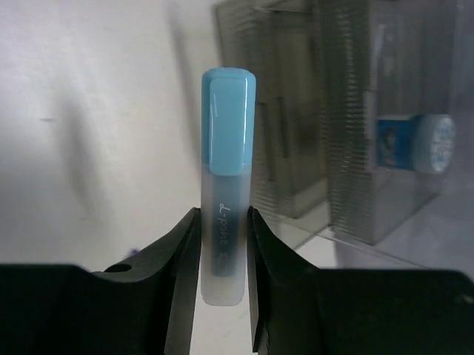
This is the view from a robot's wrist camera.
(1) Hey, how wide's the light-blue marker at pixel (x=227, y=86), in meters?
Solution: 0.021 m
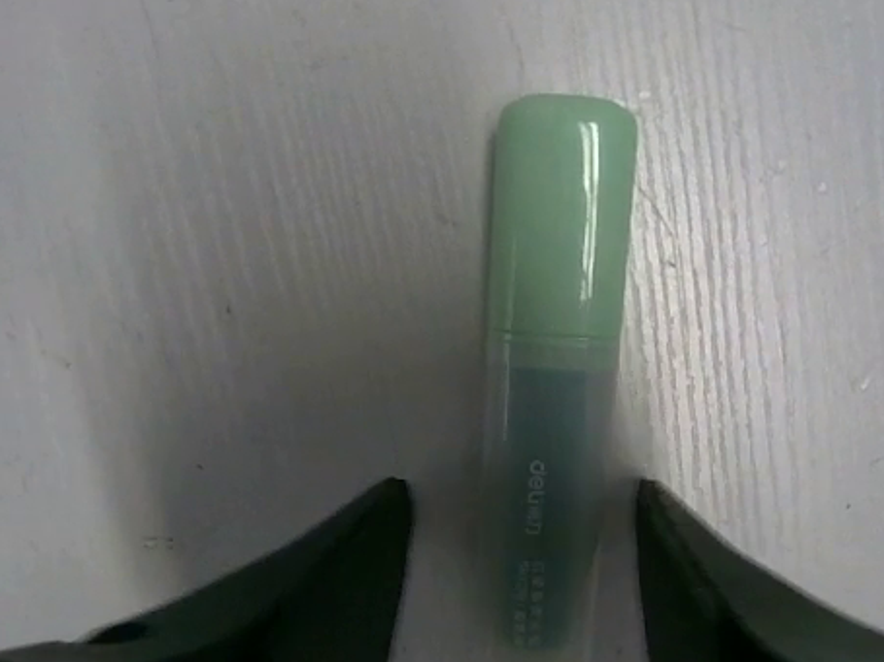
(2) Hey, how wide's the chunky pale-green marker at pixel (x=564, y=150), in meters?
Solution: 0.023 m
